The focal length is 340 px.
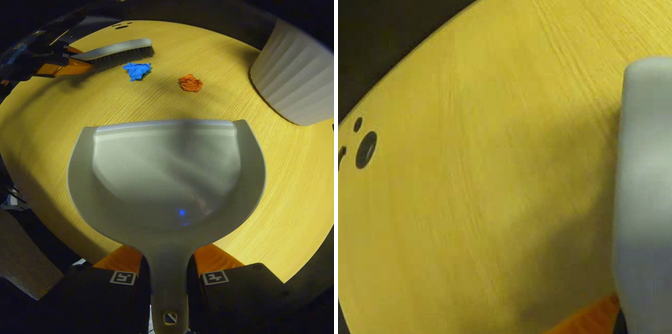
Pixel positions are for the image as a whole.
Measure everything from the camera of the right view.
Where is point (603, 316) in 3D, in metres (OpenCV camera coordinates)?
(0.034, 0.070, 0.119)

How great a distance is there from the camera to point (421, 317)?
0.26 meters

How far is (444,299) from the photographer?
0.818 feet

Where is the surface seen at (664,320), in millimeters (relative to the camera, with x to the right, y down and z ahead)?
(48, 62, 93)

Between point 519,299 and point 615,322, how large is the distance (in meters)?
0.11

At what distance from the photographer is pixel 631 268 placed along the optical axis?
103 millimetres

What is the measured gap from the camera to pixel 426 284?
0.27 m

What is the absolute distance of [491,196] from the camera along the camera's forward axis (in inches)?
9.69

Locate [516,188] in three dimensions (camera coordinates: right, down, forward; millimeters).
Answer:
(8, 17, 235)

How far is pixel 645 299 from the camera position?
9.8 cm

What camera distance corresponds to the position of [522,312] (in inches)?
8.07

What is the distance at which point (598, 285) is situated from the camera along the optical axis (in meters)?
0.18

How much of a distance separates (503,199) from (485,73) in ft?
0.45

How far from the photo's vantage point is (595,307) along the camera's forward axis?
5.00 inches
